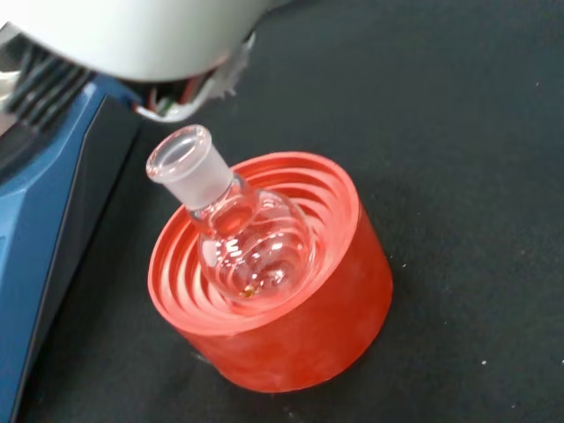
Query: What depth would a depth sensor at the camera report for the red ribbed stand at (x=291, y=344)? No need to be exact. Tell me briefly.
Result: 0.20 m.
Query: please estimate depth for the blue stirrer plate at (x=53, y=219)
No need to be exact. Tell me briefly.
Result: Maybe 0.30 m.
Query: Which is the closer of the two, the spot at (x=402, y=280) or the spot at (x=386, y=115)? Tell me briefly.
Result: It looks like the spot at (x=402, y=280) is nearer.
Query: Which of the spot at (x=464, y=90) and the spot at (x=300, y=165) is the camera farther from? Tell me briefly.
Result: The spot at (x=464, y=90), I'd say.
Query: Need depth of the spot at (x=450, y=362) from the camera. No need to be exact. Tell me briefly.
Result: Approximately 0.20 m.
